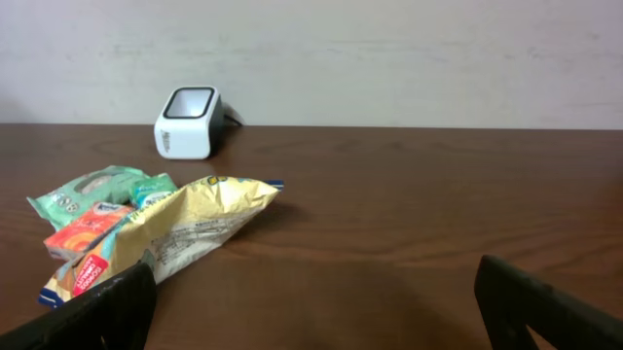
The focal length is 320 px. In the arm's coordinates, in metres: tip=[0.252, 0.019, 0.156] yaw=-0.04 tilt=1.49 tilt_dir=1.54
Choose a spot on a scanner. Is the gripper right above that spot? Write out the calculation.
Scanner: at (188, 122)
Where the gripper would land: below the image
Gap right in the image ≈ -0.190 m
Gap up in the image ≈ 0.391 m
Image right, in the arm's axes = (cos(yaw), sin(yaw)) = (cos(-0.04), sin(-0.04)) = (0.999, -0.040)
Image up, in the arm's axes = (-sin(yaw), cos(yaw)) = (0.040, 0.999)
Move = gap right * image right + gap up * image up = -0.190 * (0.999, -0.040) + 0.391 * (0.040, 0.999) = (-0.174, 0.398) m
Target = tip + move = (0.252, 0.019) + (-0.174, 0.398) = (0.078, 0.417) m
Length of the move = sqrt((-0.174)^2 + 0.398^2) = 0.434 m
Lined up (within 0.02 m)? 0.434 >= 0.02, so no
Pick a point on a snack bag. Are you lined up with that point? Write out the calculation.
Snack bag: at (166, 238)
Where the gripper would land: below the image
Gap right in the image ≈ -0.132 m
Gap up in the image ≈ 0.151 m
Image right, in the arm's axes = (cos(yaw), sin(yaw)) = (cos(-0.04), sin(-0.04)) = (0.999, -0.040)
Image up, in the arm's axes = (-sin(yaw), cos(yaw)) = (0.040, 0.999)
Move = gap right * image right + gap up * image up = -0.132 * (0.999, -0.040) + 0.151 * (0.040, 0.999) = (-0.126, 0.156) m
Target = tip + move = (0.252, 0.019) + (-0.126, 0.156) = (0.126, 0.175) m
Length of the move = sqrt((-0.126)^2 + 0.156^2) = 0.201 m
Lined up (within 0.02 m)? 0.201 >= 0.02, so no
